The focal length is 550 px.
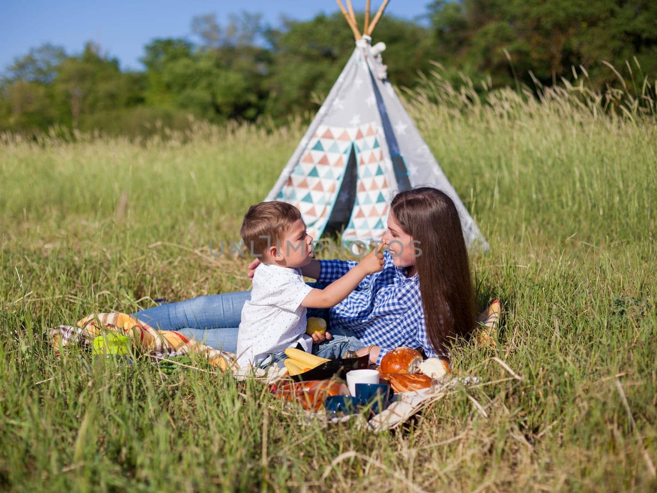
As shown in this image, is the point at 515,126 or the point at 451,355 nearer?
the point at 451,355

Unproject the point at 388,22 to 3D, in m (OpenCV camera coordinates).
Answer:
(3.01, -11.15, 27.54)

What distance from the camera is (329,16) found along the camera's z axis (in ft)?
102

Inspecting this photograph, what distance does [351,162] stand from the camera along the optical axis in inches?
175

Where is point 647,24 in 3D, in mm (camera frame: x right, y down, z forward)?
(3433, -2388, 6012)

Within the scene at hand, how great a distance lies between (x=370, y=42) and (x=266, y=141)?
148 inches

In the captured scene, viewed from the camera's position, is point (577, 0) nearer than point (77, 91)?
Yes

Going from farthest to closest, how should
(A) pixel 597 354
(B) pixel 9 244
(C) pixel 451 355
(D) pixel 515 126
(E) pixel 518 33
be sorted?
(E) pixel 518 33 → (D) pixel 515 126 → (B) pixel 9 244 → (C) pixel 451 355 → (A) pixel 597 354

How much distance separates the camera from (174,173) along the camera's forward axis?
6.90 metres

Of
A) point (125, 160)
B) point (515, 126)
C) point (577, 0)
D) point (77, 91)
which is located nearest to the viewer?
point (515, 126)

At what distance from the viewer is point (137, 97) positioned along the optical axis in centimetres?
3577

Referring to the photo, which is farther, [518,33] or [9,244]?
[518,33]

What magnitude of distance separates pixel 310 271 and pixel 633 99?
3312 mm

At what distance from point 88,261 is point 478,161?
3398 mm

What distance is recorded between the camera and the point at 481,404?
6.31ft

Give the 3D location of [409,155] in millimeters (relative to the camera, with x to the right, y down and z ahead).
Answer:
(610, -684, 4178)

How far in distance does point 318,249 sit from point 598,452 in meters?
2.76

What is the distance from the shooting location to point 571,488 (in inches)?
61.1

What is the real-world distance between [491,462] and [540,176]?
324 centimetres

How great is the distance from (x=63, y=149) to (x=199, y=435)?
746 cm

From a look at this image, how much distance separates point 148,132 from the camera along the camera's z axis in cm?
2428

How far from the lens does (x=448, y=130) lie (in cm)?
582

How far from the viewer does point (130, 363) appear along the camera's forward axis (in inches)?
89.5
